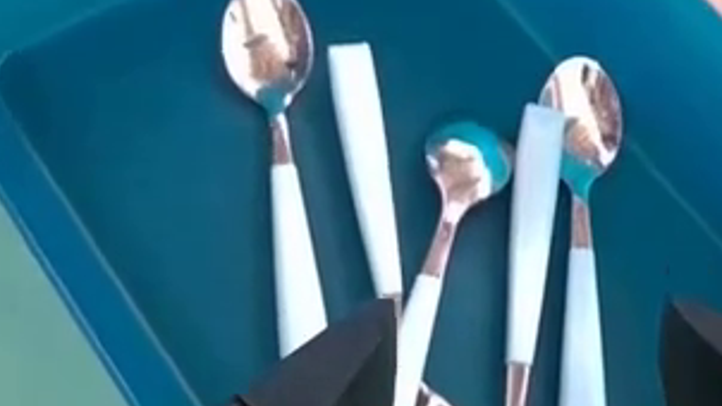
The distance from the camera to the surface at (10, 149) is 25.2 centimeters.
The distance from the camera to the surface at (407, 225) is 25.5 centimeters.
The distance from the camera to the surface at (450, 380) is 23.4 centimeters.
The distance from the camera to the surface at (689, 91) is 24.0 centimeters.
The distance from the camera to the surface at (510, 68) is 28.3 centimeters.
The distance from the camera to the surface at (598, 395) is 22.2 centimeters.
